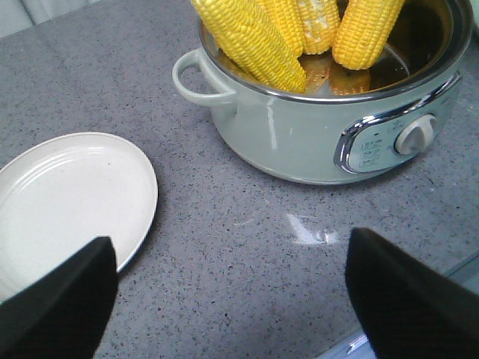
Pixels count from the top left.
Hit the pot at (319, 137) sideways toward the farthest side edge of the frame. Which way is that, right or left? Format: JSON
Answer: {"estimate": "left"}
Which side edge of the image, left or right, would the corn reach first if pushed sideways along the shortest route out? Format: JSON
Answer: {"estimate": "right"}
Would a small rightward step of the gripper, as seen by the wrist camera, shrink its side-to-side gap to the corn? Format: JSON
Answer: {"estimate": "yes"}
